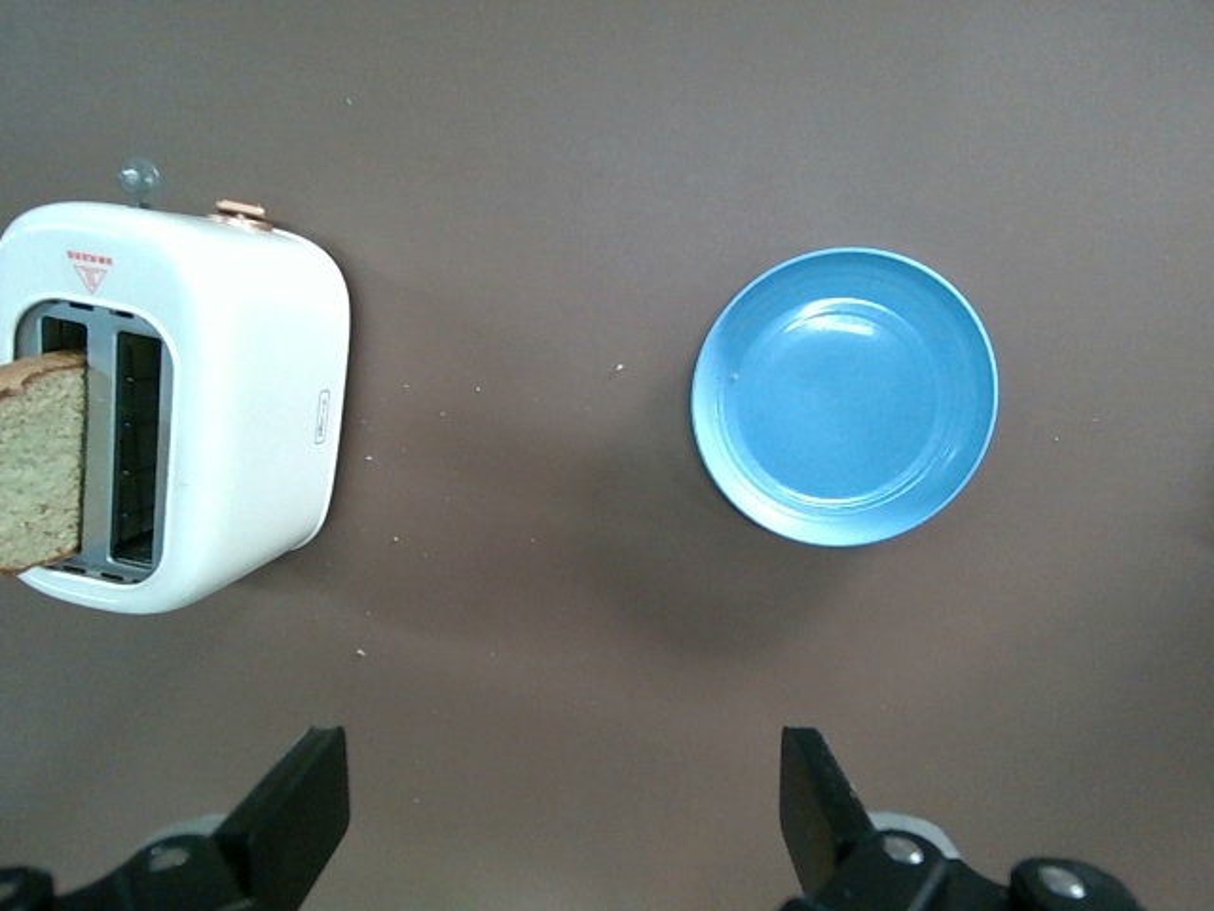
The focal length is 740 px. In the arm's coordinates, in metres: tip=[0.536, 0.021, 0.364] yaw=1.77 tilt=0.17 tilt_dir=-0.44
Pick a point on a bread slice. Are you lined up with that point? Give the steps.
Bread slice: at (44, 397)
Going straight down, the gripper lands at: (653, 433)
Offset right in the picture ≈ -0.294 m
Offset up in the picture ≈ 0.054 m
Picture right, in the arm's axes = (cos(yaw), sin(yaw)) = (cos(1.77), sin(1.77)) = (-0.198, 0.980)
Picture up, in the arm's axes = (-sin(yaw), cos(yaw)) = (-0.980, -0.198)
Move = offset right × picture right + offset up × picture up = -0.294 × (-0.198, 0.980) + 0.054 × (-0.980, -0.198) = (0.005, -0.299) m
Target = tip + move = (0.536, 0.021) + (0.005, -0.299) = (0.541, -0.278) m
Distance to move = √(0.005² + (-0.299)²) = 0.299 m
Lined up (within 0.02 m)? 0.299 ≥ 0.02, so no
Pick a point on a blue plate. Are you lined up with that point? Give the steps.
Blue plate: at (845, 388)
Going straight down, the gripper lands at: (653, 433)
Offset right in the picture ≈ 0.132 m
Offset up in the picture ≈ 0.032 m
Picture right, in the arm's axes = (cos(yaw), sin(yaw)) = (cos(1.77), sin(1.77)) = (-0.198, 0.980)
Picture up, in the arm's axes = (-sin(yaw), cos(yaw)) = (-0.980, -0.198)
Move = offset right × picture right + offset up × picture up = 0.132 × (-0.198, 0.980) + 0.032 × (-0.980, -0.198) = (-0.057, 0.123) m
Target = tip + move = (0.536, 0.021) + (-0.057, 0.123) = (0.479, 0.144) m
Distance to move = √((-0.057)² + 0.123²) = 0.136 m
Lined up (within 0.02 m)? 0.136 ≥ 0.02, so no
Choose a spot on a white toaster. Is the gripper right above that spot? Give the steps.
White toaster: at (209, 321)
Going straight down, the gripper lands at: (653, 433)
Offset right in the picture ≈ -0.219 m
Offset up in the picture ≈ 0.089 m
Picture right, in the arm's axes = (cos(yaw), sin(yaw)) = (cos(1.77), sin(1.77)) = (-0.198, 0.980)
Picture up, in the arm's axes = (-sin(yaw), cos(yaw)) = (-0.980, -0.198)
Move = offset right × picture right + offset up × picture up = -0.219 × (-0.198, 0.980) + 0.089 × (-0.980, -0.198) = (-0.044, -0.232) m
Target = tip + move = (0.536, 0.021) + (-0.044, -0.232) = (0.492, -0.211) m
Distance to move = √((-0.044)² + (-0.232)²) = 0.236 m
Lined up (within 0.02 m)? 0.236 ≥ 0.02, so no
